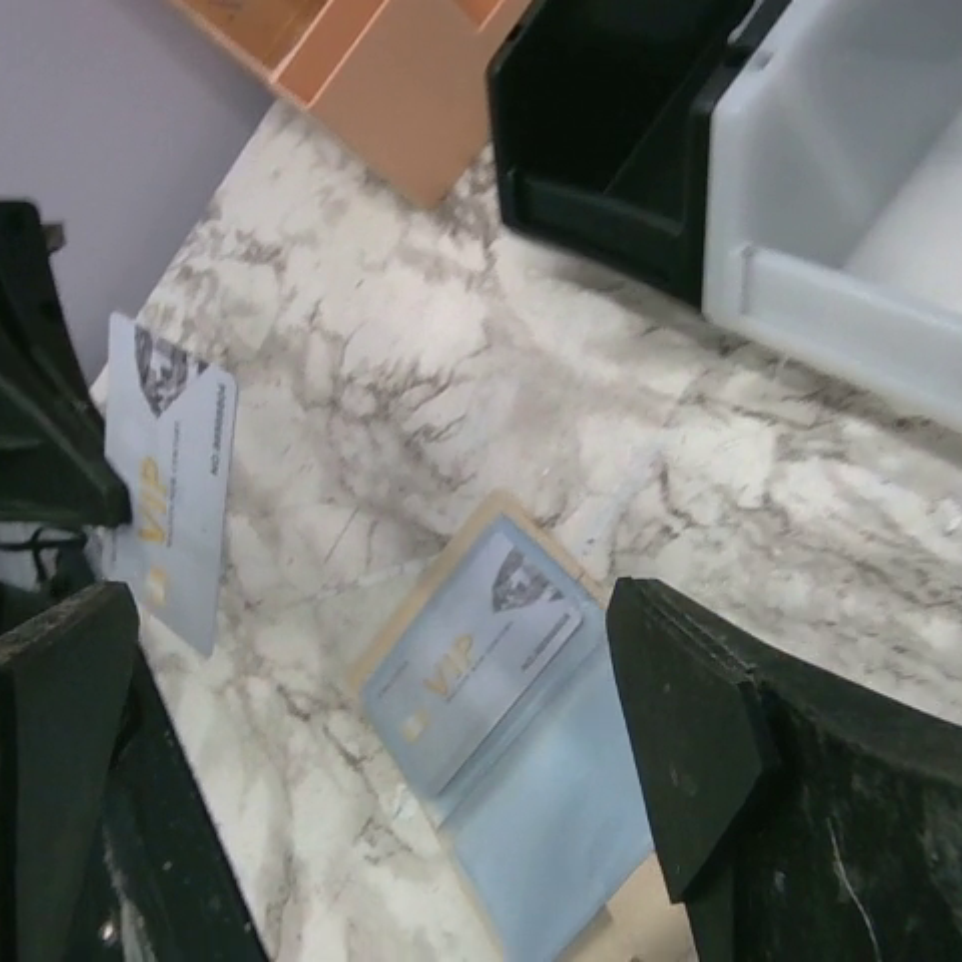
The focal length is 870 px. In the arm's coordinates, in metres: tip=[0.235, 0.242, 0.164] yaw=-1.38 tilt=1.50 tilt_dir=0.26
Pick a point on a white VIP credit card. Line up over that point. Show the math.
White VIP credit card: at (167, 391)
Going straight down, the gripper lands at: (747, 775)
Gap right in the picture ≈ -0.068 m
Gap up in the picture ≈ 0.079 m
Picture right, in the arm's axes = (cos(yaw), sin(yaw)) = (cos(-1.38), sin(-1.38)) = (0.190, -0.982)
Picture up, in the arm's axes = (-sin(yaw), cos(yaw)) = (0.982, 0.190)
Move = gap right × picture right + gap up × picture up = -0.068 × (0.190, -0.982) + 0.079 × (0.982, 0.190) = (0.065, 0.082) m
Target = tip + move = (0.235, 0.242) + (0.065, 0.082) = (0.300, 0.324) m
Length of the move = √(0.065² + 0.082²) = 0.105 m
Lined up before moving (within 0.02 m)? 0.105 ≥ 0.02, so no
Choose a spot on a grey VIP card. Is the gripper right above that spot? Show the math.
Grey VIP card: at (498, 620)
Going straight down, the gripper lands at: (747, 775)
Gap right in the picture ≈ -0.073 m
Gap up in the picture ≈ 0.067 m
Picture right, in the arm's axes = (cos(yaw), sin(yaw)) = (cos(-1.38), sin(-1.38)) = (0.190, -0.982)
Picture up, in the arm's axes = (-sin(yaw), cos(yaw)) = (0.982, 0.190)
Move = gap right × picture right + gap up × picture up = -0.073 × (0.190, -0.982) + 0.067 × (0.982, 0.190) = (0.052, 0.084) m
Target = tip + move = (0.235, 0.242) + (0.052, 0.084) = (0.287, 0.326) m
Length of the move = √(0.052² + 0.084²) = 0.099 m
Lined up (within 0.02 m)? 0.099 ≥ 0.02, so no
